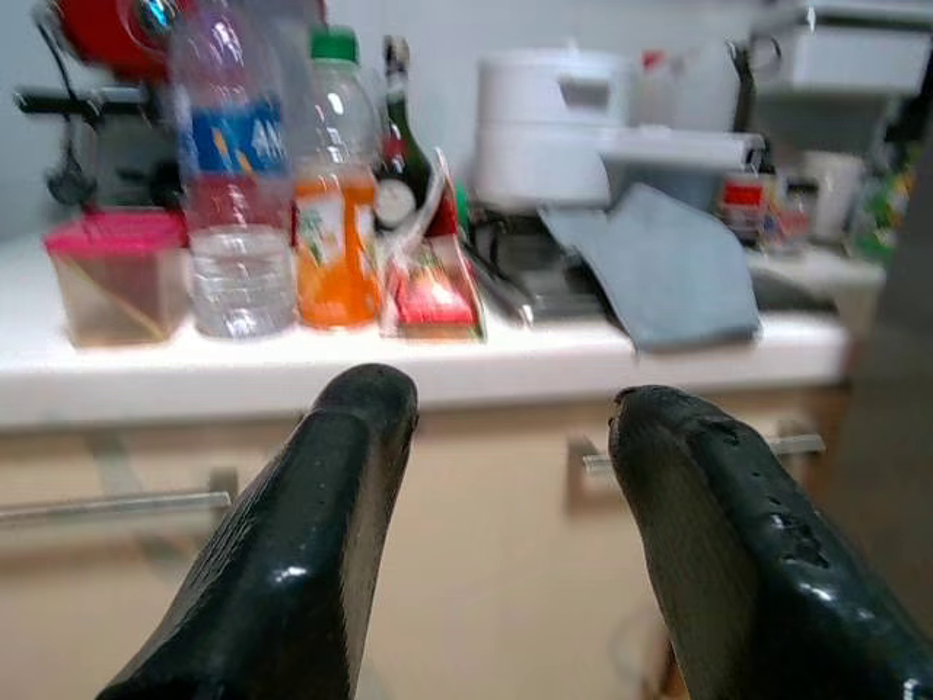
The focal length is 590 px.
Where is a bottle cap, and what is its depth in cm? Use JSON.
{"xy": [331, 43], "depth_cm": 35.8}
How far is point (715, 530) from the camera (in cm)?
6.7
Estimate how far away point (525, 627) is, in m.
0.491
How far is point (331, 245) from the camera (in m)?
0.381
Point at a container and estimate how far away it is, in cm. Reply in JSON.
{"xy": [118, 263], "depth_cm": 34.4}
